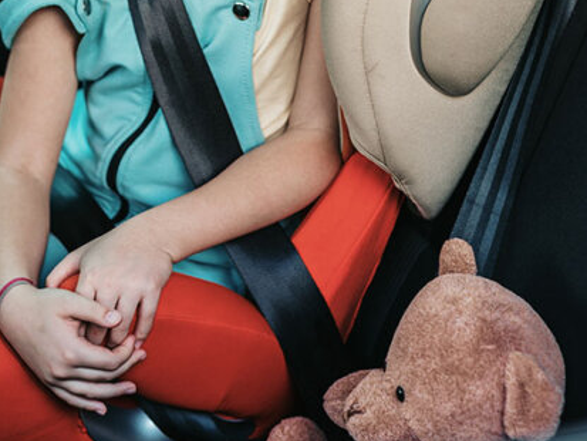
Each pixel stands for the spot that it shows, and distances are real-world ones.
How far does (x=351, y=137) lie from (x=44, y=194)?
322 mm

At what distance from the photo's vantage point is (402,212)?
130 centimetres

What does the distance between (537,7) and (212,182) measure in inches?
13.1

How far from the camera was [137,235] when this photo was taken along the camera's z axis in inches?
46.0

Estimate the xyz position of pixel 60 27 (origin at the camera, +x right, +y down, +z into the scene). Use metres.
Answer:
(-0.24, -0.20, 1.30)

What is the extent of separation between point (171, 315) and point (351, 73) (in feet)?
0.85

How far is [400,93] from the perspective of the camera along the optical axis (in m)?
1.11

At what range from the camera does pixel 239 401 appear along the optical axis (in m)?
1.17

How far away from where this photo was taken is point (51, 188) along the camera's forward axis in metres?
1.35

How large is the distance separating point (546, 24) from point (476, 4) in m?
0.17

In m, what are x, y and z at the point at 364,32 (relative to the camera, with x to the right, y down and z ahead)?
(0.06, -0.16, 1.08)

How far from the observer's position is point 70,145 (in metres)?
1.37

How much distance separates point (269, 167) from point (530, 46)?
272mm

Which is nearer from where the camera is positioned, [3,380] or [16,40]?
[3,380]

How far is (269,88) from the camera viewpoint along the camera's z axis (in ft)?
4.21

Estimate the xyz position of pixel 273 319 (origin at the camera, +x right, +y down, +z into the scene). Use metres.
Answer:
(-0.02, 0.09, 1.18)

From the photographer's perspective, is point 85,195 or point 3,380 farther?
point 85,195

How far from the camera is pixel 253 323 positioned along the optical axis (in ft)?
3.80

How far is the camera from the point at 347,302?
1224 mm

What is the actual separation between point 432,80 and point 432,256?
201mm
